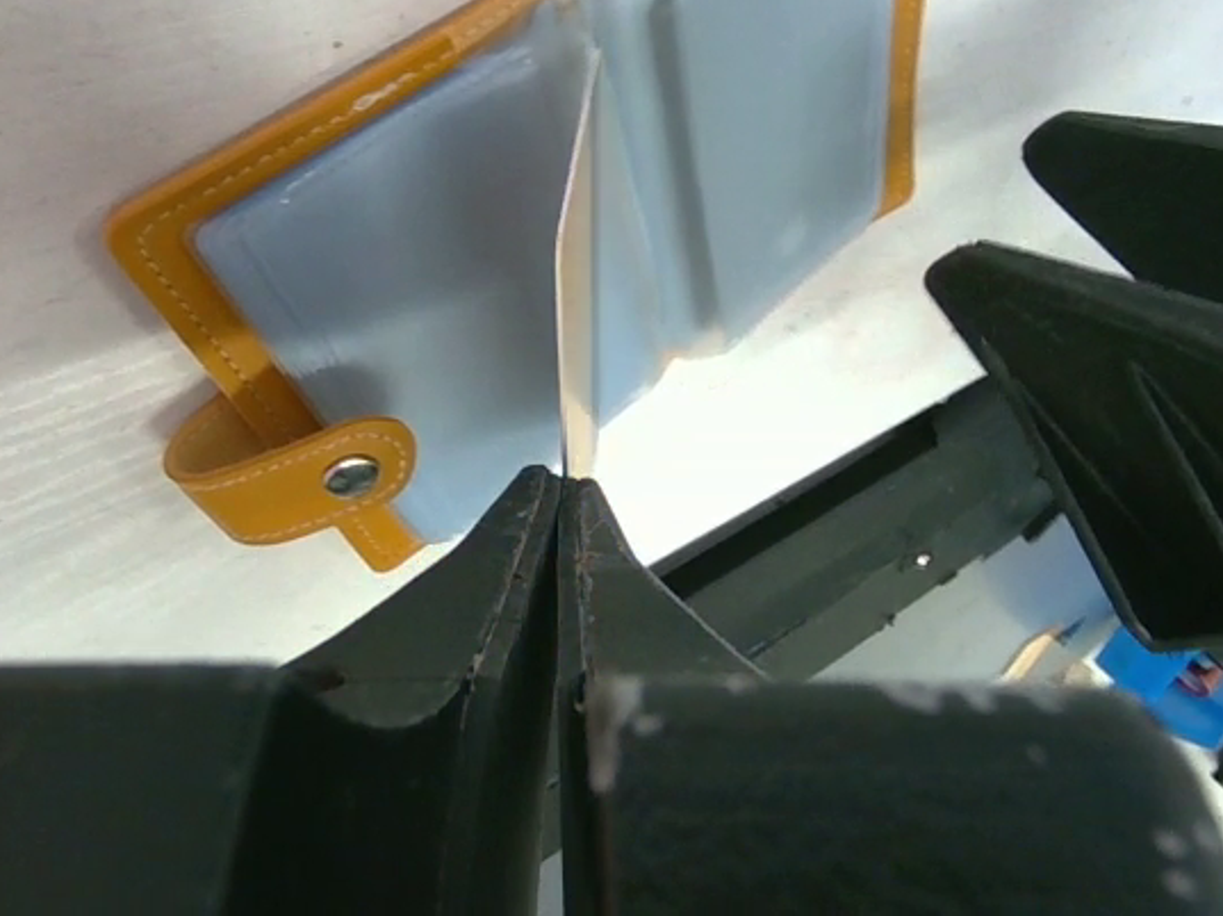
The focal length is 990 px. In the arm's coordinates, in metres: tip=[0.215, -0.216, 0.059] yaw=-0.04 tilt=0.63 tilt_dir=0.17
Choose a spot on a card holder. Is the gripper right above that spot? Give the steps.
Card holder: pixel (340, 254)
Going straight down, the gripper lands at: (419, 330)
Gap right in the image ≈ -0.011 m
Gap up in the image ≈ 0.021 m
Image right, in the arm's axes = (cos(yaw), sin(yaw)) = (cos(-0.04), sin(-0.04)) = (0.999, -0.040)
Image up, in the arm's axes = (-sin(yaw), cos(yaw)) = (0.040, 0.999)
Move = gap right × image right + gap up × image up = -0.011 × (0.999, -0.040) + 0.021 × (0.040, 0.999) = (-0.010, 0.021) m
New position = tip + move = (0.215, -0.216) + (-0.010, 0.021) = (0.205, -0.195) m
Distance to move = √((-0.010)² + 0.021²) = 0.023 m
Lined up (within 0.02 m)? 0.023 ≥ 0.02, so no
